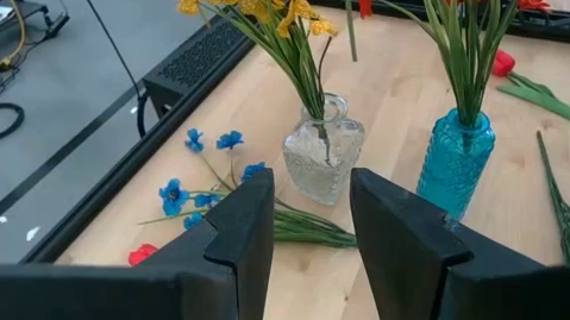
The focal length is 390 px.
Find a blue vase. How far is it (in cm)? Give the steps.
Location: (459, 149)
Endpoints: (428, 148), (480, 171)
Apparent size = √((480 − 428)² + (171 − 148)²) = 57 px
Real size ≈ 4.9 cm
Depth = focal length × real size / apparent size = 390 × 4.9 / 57 = 33.5 cm
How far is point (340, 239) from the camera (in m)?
0.406
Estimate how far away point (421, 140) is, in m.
0.510
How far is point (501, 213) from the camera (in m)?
0.421
